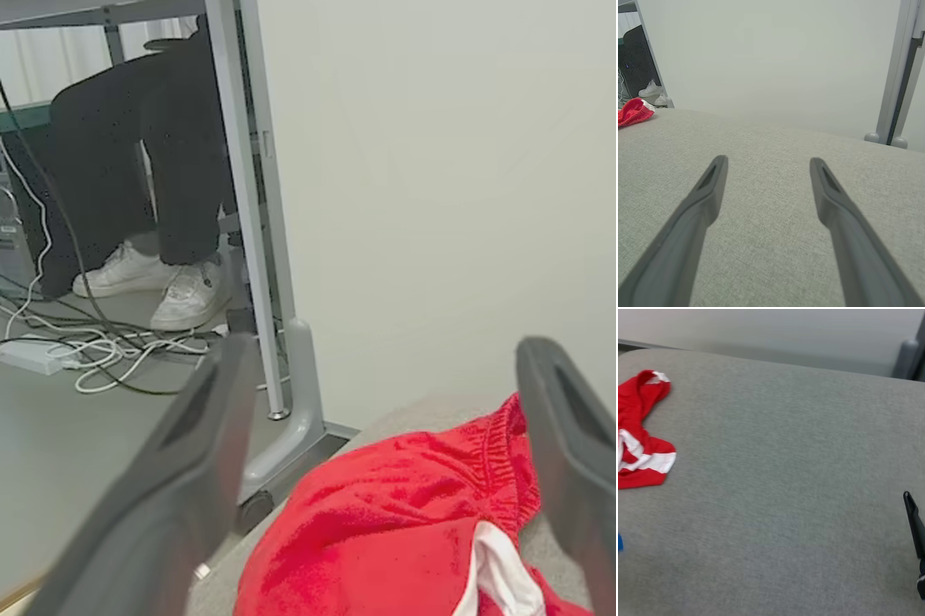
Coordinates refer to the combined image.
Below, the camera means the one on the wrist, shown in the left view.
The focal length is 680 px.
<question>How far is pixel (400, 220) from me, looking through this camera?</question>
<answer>around 0.813 m</answer>
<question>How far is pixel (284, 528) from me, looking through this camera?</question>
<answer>around 0.295 m</answer>
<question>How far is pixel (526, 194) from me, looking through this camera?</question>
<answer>around 0.704 m</answer>
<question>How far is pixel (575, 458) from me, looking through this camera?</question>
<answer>around 0.075 m</answer>
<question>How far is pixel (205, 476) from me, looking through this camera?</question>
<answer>around 0.083 m</answer>
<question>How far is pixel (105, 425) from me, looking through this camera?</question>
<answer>around 1.303 m</answer>
